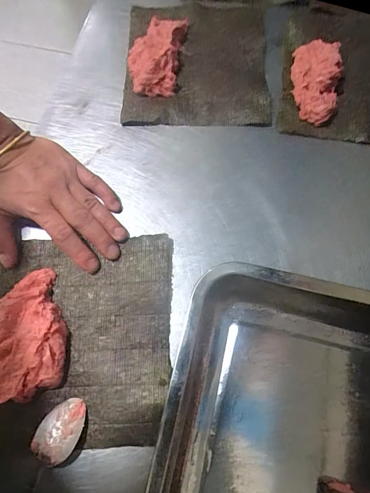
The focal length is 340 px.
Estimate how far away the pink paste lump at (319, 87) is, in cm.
43.0
